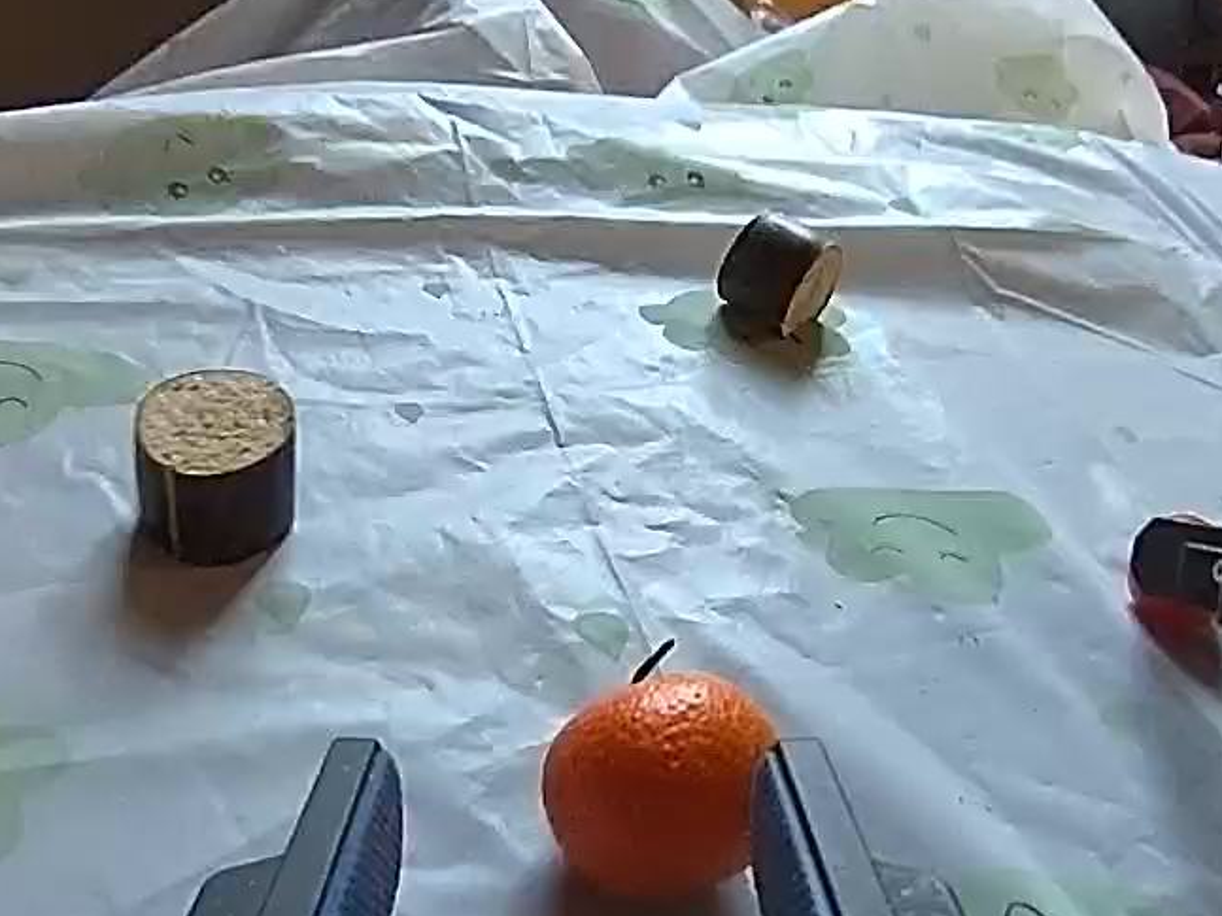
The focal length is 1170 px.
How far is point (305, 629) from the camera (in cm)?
22.4
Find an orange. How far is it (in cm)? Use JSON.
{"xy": [656, 765], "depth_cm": 16.8}
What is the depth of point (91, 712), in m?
0.20
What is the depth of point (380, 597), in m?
0.23
